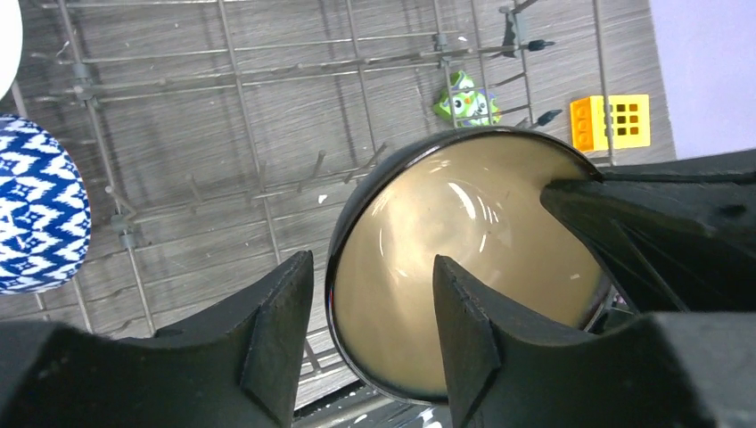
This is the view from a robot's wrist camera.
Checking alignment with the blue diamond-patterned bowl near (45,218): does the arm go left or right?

Left

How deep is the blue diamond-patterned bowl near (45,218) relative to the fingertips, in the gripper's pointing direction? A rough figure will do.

5cm

